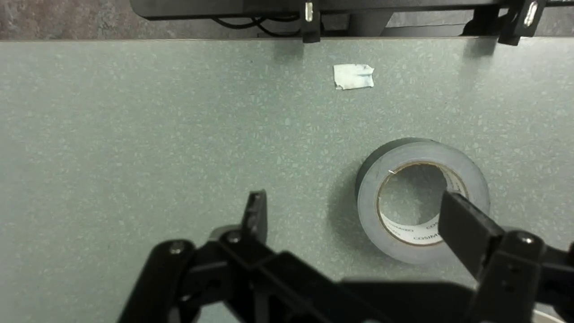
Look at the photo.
how much further back is the spot at column 161, row 32 compared to the spot at column 425, row 260
Measure in inches. Roughly is fine.
Answer:
34
how much further back is the spot at column 128, row 30 compared to the roll at column 368, row 204
Measure in inches. Roughly is fine.
Answer:
35
Is the spot at column 148, row 139 more than 9 inches from where the picture was taken?
Answer:
Yep
For this image, determine the depth of the spot at column 167, row 165. Measure in inches. Roughly is fine.
Answer:
16
What is the Euclidean distance between the spot at column 128, row 30 and the spot at column 425, row 260? Measure in inches. Roughly is fine.
Answer:
50
Report the depth value at the spot at column 280, row 134. Measure in inches. Roughly is fine.
Answer:
15
Would you say the spot at column 198, row 65 lies more than 20 inches from where the camera is?
Answer:
Nope
